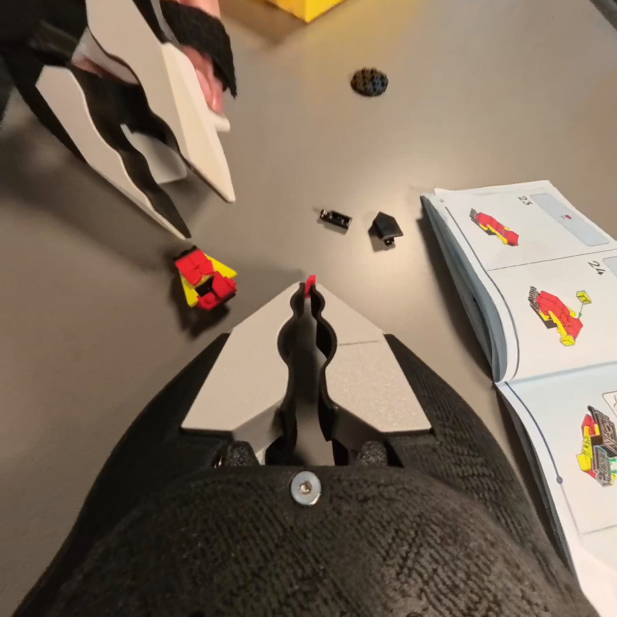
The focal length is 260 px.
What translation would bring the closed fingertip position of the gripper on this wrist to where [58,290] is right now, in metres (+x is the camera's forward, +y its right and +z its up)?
(0.004, -0.152, -0.003)

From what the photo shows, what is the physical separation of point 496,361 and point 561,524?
0.074m

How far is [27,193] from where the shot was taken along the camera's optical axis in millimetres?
181

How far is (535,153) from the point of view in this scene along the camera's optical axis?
0.207m

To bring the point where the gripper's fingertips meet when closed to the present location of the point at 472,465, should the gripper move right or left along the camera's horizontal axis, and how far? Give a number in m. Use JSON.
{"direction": "right", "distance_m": 0.037}

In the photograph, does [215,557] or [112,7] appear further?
[112,7]

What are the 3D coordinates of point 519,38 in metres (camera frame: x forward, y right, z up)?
(0.259, 0.211, 0.270)

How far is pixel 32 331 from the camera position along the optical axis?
0.149 meters

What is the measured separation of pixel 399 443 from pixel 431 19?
15.77 inches

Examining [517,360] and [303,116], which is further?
[303,116]

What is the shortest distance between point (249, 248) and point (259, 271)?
0.018 m

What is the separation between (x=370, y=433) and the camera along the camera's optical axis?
6.4 cm

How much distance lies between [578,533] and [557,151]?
258 mm

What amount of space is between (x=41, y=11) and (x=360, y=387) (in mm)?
214

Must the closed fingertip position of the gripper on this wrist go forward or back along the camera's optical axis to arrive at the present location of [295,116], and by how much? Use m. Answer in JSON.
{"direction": "forward", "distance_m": 0.061}

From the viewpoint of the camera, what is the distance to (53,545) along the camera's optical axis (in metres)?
0.117

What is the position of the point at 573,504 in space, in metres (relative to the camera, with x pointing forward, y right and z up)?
(0.121, 0.124, -0.091)

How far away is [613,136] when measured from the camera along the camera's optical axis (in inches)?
8.49

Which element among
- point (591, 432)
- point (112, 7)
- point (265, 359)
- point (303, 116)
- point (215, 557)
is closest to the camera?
point (215, 557)

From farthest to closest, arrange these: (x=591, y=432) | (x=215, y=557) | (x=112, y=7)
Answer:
(x=591, y=432) → (x=112, y=7) → (x=215, y=557)

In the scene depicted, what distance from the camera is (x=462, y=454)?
0.194 feet

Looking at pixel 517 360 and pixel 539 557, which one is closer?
pixel 539 557

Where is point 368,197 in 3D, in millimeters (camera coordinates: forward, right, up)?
(188, 44, 81)

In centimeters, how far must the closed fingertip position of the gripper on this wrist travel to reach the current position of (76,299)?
14.0

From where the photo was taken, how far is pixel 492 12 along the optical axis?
0.273 metres

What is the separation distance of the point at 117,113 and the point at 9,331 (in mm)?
139

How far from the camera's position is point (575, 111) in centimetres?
22.5
